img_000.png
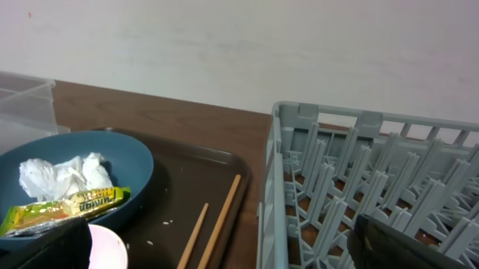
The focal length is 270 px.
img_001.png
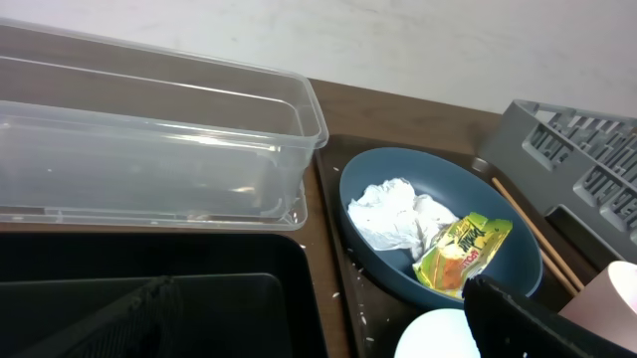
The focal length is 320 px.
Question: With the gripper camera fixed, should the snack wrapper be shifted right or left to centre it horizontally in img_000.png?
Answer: right

